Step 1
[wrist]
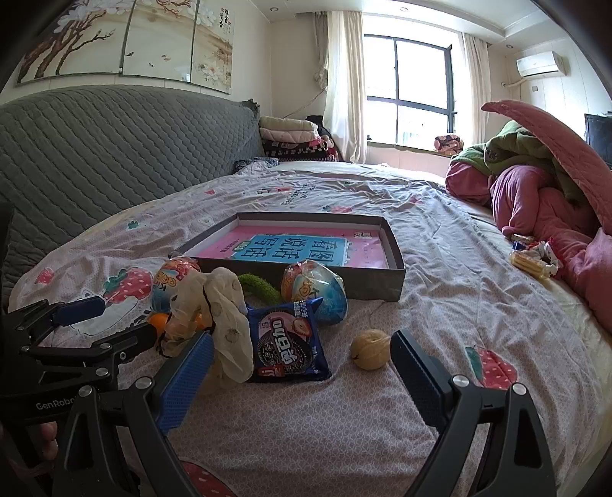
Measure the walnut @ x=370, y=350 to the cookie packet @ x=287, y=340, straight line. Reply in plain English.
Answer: The cookie packet @ x=287, y=340 lies at a distance from the walnut @ x=370, y=350 of about 6.4 cm.
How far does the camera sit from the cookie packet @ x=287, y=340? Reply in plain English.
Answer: The range from the camera to the cookie packet @ x=287, y=340 is 17.0 cm.
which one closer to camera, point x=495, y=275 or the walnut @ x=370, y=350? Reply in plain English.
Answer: Of point x=495, y=275 and the walnut @ x=370, y=350, the camera is closer to the walnut @ x=370, y=350.
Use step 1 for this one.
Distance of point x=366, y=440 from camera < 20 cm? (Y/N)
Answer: Y
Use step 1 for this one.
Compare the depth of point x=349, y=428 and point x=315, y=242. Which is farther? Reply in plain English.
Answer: Looking at point x=349, y=428 and point x=315, y=242, the one further back is point x=315, y=242.
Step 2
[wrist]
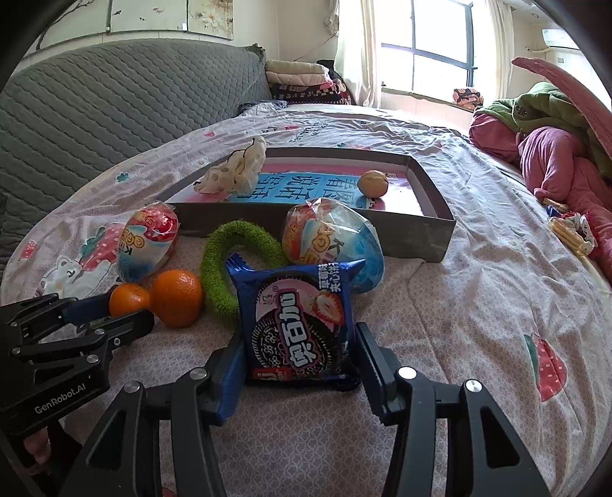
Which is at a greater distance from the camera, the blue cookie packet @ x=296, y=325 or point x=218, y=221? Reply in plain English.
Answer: Of the blue cookie packet @ x=296, y=325 and point x=218, y=221, the more remote from the camera is point x=218, y=221.
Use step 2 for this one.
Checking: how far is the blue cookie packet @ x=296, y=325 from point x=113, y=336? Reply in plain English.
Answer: Measured point to point, the blue cookie packet @ x=296, y=325 and point x=113, y=336 are 11.3 cm apart.
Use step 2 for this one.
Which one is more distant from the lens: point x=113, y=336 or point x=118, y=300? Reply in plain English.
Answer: From the camera's viewpoint, the farther of point x=113, y=336 and point x=118, y=300 is point x=118, y=300.
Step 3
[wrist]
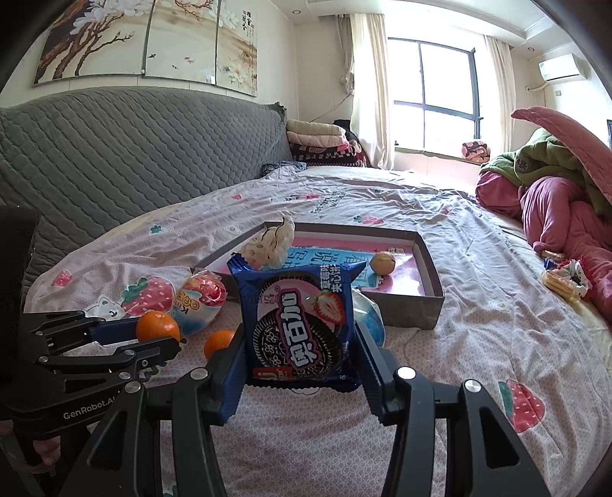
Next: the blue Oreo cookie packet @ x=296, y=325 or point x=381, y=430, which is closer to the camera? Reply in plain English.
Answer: Between point x=381, y=430 and the blue Oreo cookie packet @ x=296, y=325, the nearer to the camera turns out to be the blue Oreo cookie packet @ x=296, y=325.
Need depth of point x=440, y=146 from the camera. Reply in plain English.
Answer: Looking through the camera, point x=440, y=146 is about 272.4 cm away.
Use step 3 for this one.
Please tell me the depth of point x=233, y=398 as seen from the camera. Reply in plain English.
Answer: The distance from the camera to point x=233, y=398 is 7.5 cm.
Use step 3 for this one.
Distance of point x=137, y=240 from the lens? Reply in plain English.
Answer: The distance from the camera to point x=137, y=240 is 44.4 cm.
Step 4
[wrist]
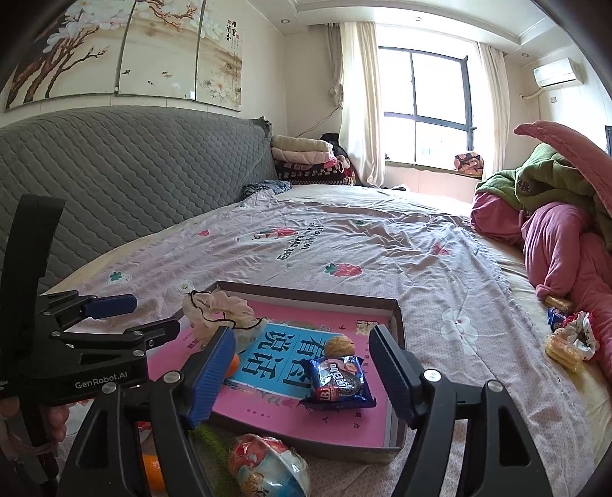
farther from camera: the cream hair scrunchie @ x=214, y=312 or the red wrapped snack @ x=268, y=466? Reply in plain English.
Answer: Between the red wrapped snack @ x=268, y=466 and the cream hair scrunchie @ x=214, y=312, the one that lies farther from the camera is the cream hair scrunchie.
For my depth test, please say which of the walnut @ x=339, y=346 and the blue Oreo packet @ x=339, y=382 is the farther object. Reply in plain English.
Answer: Between the walnut @ x=339, y=346 and the blue Oreo packet @ x=339, y=382, the one lying at greater depth is the walnut.
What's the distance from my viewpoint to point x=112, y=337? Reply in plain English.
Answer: Point x=112, y=337 lies at roughly 10.7 cm from the camera.
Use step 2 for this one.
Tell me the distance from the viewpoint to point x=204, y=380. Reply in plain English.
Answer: Point x=204, y=380 appears at a camera distance of 7.0 cm.
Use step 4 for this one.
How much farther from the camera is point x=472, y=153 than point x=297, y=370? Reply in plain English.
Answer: With point x=297, y=370 set to zero depth, point x=472, y=153 sits at 181.7 cm.
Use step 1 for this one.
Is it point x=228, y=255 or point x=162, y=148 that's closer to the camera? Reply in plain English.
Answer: The nearer to the camera, of point x=228, y=255 and point x=162, y=148, is point x=228, y=255.
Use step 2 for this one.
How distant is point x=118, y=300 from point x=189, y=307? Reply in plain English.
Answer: Measured point to point, point x=189, y=307 and point x=118, y=300 are 6.1 cm apart.
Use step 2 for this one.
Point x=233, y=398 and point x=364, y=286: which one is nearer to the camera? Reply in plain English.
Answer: Between point x=233, y=398 and point x=364, y=286, the lens is nearest to point x=233, y=398.
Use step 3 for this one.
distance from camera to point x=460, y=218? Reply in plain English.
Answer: In camera coordinates, point x=460, y=218 has a depth of 55.2 cm.
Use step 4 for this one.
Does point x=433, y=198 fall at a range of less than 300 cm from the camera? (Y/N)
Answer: Y
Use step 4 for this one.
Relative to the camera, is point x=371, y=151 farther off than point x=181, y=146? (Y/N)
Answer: Y
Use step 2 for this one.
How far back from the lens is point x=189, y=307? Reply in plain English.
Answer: The estimated depth of point x=189, y=307 from the camera is 13.8 cm.
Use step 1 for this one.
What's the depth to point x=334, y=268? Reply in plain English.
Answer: Along the camera's viewing axis, point x=334, y=268 is 24.4 cm out.
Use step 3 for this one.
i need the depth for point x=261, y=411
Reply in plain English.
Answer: Point x=261, y=411 is at a depth of 15.1 cm.
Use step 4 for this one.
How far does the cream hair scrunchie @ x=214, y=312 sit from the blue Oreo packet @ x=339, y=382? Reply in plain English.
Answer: A straight line from the blue Oreo packet @ x=339, y=382 to the cream hair scrunchie @ x=214, y=312 would be 17.3 cm long.
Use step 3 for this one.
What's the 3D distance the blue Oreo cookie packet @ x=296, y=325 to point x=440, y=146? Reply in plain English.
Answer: The distance from the blue Oreo cookie packet @ x=296, y=325 to point x=440, y=146 is 379.1 cm.
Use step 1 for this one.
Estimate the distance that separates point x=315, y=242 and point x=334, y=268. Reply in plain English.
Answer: The distance from point x=315, y=242 to point x=334, y=268 is 15.5 cm.
